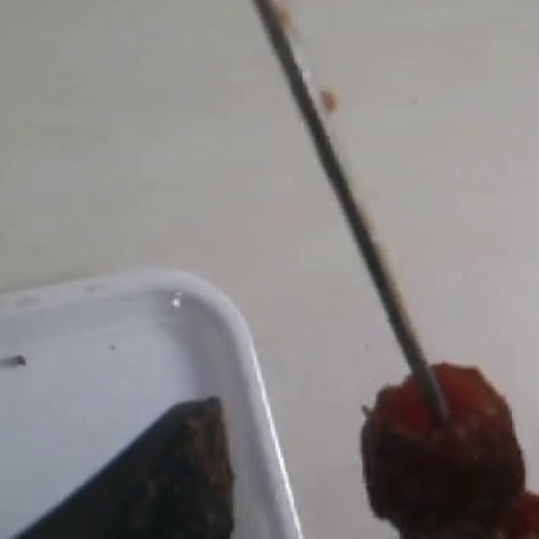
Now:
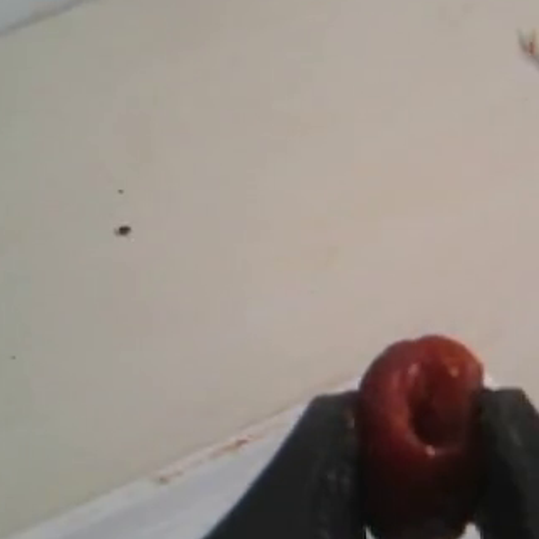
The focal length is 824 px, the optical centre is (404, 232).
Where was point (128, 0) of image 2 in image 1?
out of view
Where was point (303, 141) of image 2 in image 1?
[93, 6]
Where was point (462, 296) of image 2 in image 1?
[229, 214]
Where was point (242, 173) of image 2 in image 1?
[12, 19]
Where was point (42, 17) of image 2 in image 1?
out of view
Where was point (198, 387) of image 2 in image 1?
out of view
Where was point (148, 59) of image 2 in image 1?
out of view
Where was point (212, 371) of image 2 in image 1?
out of view
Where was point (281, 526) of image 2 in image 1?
on the gripper
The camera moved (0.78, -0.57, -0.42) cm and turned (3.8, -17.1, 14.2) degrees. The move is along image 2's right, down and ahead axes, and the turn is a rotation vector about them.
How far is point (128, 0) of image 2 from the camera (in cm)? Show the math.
Match in image 1: out of view, so can't triangulate
Depth ≈ 36.0 cm
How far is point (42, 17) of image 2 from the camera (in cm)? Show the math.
Match in image 1: out of view, so can't triangulate
Depth ≈ 35.5 cm
